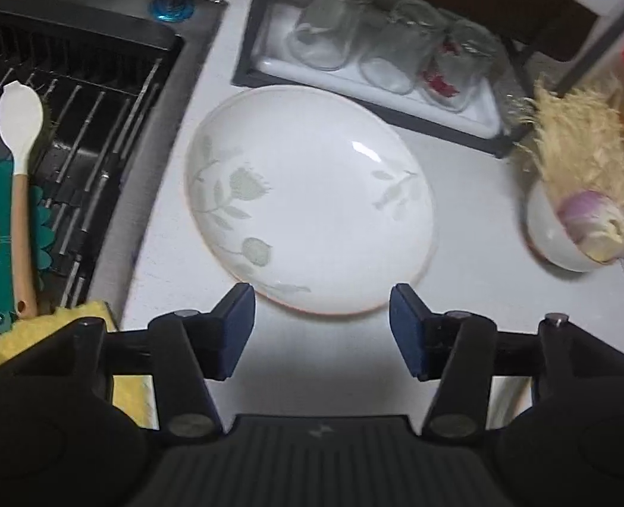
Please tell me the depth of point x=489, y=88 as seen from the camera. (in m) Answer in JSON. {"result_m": 0.462}
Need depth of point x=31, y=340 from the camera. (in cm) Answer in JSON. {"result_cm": 24.6}
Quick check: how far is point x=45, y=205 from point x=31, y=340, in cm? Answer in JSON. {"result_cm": 15.2}
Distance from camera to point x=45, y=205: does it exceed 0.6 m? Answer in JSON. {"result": false}
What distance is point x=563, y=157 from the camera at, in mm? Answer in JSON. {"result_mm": 341}
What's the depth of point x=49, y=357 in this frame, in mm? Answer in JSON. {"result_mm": 82}
